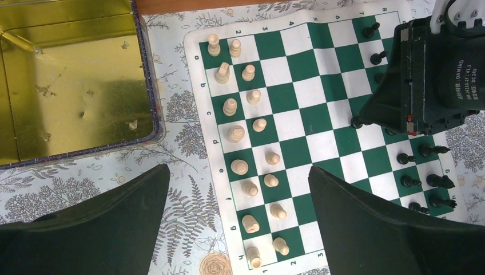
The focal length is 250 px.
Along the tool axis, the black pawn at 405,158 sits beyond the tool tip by 11.2 centimetres.
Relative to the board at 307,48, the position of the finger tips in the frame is lower.
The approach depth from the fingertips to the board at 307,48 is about 22.9 centimetres.
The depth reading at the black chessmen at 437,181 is 32.9 centimetres.
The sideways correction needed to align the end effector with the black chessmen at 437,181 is 26.3 centimetres right.
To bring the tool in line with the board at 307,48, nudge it right.
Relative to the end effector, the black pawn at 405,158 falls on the right.
